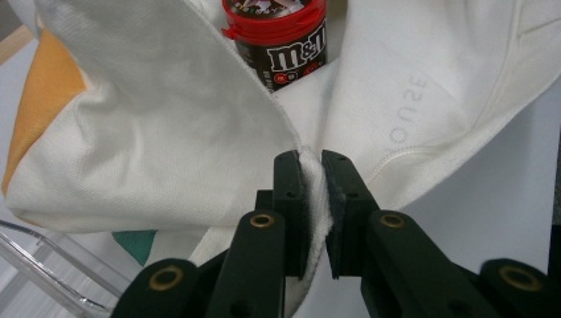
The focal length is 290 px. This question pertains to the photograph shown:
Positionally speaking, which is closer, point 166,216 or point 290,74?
point 166,216

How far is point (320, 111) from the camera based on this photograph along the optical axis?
0.583 ft

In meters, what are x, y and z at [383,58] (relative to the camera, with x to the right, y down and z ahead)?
(0.062, -0.061, 0.173)

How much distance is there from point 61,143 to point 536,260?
0.712 ft

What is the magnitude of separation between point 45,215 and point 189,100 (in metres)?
0.071

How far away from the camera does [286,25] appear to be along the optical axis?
0.162 meters

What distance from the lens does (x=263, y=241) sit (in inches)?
2.47

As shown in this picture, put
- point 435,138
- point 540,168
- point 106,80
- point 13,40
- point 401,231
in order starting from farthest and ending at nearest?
point 13,40
point 540,168
point 435,138
point 106,80
point 401,231

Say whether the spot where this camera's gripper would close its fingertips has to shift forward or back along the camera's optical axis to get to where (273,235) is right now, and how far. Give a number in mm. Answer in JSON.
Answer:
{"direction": "back", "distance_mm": 49}

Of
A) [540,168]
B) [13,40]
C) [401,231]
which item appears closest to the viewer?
[401,231]

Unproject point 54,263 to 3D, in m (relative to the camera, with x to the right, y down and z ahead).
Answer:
(-0.148, 0.068, 0.186)

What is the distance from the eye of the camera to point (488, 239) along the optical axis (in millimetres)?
151

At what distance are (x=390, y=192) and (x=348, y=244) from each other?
47 millimetres

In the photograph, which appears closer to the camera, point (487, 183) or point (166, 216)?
point (166, 216)

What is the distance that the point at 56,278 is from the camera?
181 millimetres

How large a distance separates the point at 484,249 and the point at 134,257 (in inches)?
7.58

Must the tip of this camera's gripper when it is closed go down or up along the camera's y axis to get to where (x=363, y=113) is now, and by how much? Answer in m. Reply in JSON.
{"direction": "up", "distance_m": 0.033}

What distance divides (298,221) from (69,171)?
8.1cm

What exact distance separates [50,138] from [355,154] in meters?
0.128

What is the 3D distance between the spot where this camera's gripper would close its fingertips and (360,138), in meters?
0.054

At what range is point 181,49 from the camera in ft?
0.335

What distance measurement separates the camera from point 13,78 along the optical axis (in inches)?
11.62

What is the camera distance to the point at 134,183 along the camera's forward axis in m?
0.108

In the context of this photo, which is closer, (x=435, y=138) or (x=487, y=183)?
(x=435, y=138)

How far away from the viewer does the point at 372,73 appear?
16.9cm

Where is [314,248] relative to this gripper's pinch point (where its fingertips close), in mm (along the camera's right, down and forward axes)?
(0, 18, -31)

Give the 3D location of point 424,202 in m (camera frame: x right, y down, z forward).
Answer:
(0.083, 0.025, 0.166)
